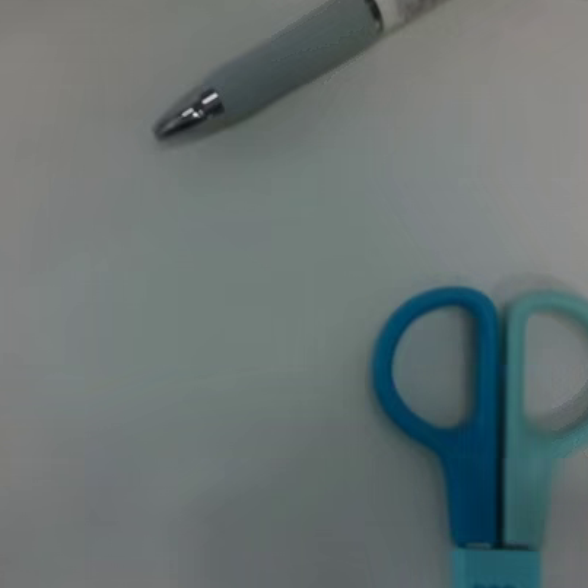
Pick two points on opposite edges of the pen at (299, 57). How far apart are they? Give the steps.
Real size ≈ 1.2 cm
Edges: (283, 31), (313, 79)
Apparent size = sqrt((313 - 283)^2 + (79 - 31)^2) = 57 px
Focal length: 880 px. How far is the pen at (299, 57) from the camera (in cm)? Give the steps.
Depth = focal length * real size / apparent size = 880 * 1.2 / 57 = 18.5 cm
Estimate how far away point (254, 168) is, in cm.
19.9
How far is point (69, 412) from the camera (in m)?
0.194
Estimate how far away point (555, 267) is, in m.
0.192
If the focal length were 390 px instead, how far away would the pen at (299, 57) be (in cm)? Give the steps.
Depth = focal length * real size / apparent size = 390 * 1.2 / 57 = 8.2 cm
